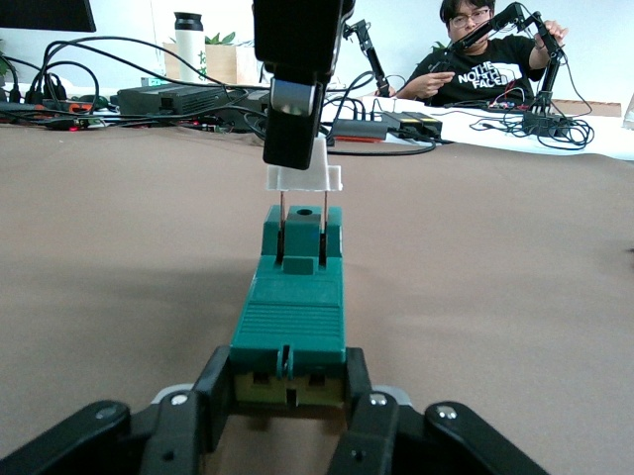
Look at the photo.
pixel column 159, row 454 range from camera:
85 mm.
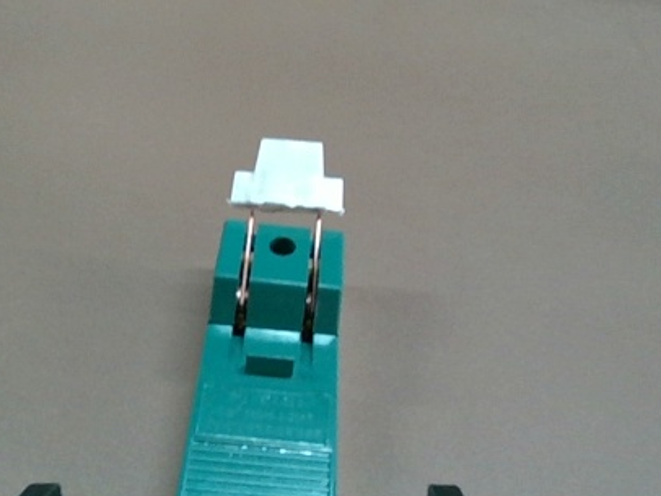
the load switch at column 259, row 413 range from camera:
179 mm.
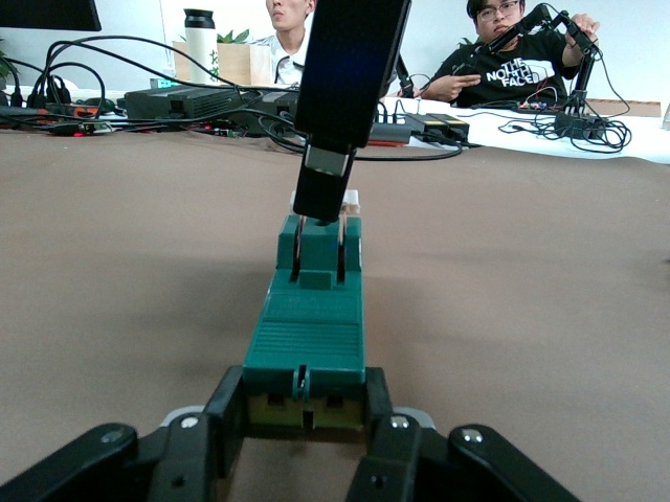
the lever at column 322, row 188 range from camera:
182 mm.
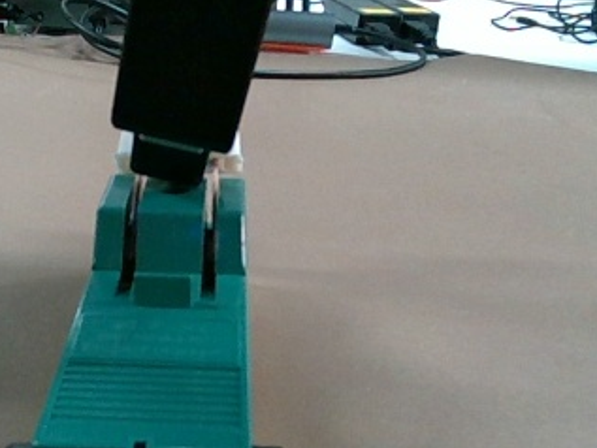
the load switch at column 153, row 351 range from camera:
163 mm.
